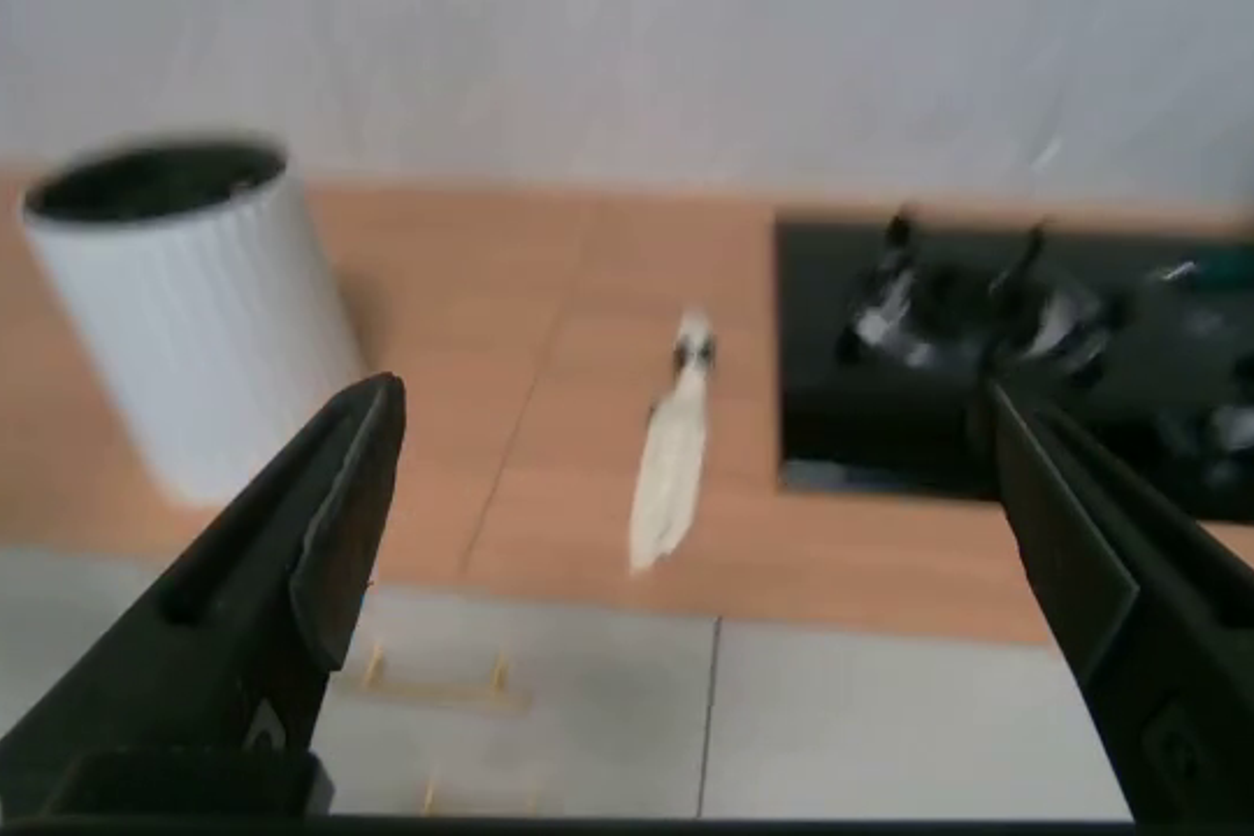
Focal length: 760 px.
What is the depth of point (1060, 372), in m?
0.60
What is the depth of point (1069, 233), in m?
0.78
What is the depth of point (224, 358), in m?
0.45
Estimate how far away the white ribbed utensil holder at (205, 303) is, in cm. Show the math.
True size ≈ 14.1 cm
Opposite edges: (94, 362), (316, 246)
Apparent size = sqrt((316 - 94)^2 + (362 - 246)^2) = 250 px
Depth = focal length * true size / apparent size = 760 * 14.1 / 250 = 42.9 cm
